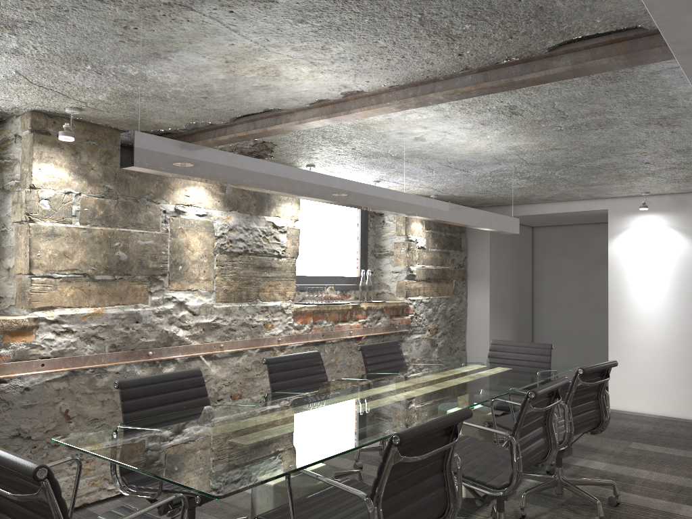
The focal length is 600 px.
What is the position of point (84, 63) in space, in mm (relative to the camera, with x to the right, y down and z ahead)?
(-1065, -798, 2437)

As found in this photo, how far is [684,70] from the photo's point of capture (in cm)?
205

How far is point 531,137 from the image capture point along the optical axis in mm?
3605

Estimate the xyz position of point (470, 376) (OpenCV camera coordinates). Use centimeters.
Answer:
(75, 70, 362)

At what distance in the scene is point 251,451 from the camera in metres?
1.99

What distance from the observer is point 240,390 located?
13.9 ft

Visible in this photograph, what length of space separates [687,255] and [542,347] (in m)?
2.38

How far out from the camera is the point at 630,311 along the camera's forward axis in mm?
5992

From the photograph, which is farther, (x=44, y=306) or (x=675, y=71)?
(x=44, y=306)

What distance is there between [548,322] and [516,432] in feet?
18.7

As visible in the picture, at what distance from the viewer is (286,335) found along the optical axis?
461 cm

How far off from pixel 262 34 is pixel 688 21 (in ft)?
4.40

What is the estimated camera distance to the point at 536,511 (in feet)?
11.0

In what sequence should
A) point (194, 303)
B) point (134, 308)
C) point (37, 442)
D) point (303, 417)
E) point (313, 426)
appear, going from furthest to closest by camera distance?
1. point (194, 303)
2. point (134, 308)
3. point (37, 442)
4. point (303, 417)
5. point (313, 426)

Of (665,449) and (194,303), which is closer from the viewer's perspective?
(194,303)

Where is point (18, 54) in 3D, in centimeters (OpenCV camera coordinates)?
(-128, -80, 235)

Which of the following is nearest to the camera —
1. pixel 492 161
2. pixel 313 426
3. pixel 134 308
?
pixel 313 426

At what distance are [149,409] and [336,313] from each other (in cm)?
257

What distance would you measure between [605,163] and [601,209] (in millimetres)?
1961

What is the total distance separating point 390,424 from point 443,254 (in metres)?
4.40

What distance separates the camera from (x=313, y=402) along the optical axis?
2.79m

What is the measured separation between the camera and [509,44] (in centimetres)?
220

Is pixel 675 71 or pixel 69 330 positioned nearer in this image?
pixel 675 71
